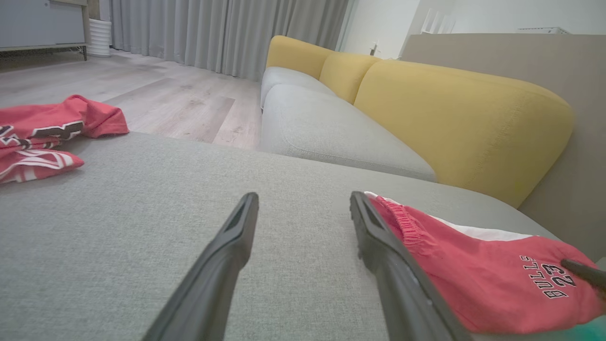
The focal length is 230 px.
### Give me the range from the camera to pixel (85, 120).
Depth: 33.1cm.

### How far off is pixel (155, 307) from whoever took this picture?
16.9cm or so.

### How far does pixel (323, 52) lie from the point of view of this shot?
Around 262.8cm.

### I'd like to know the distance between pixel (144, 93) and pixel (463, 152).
Approximately 209.2cm.

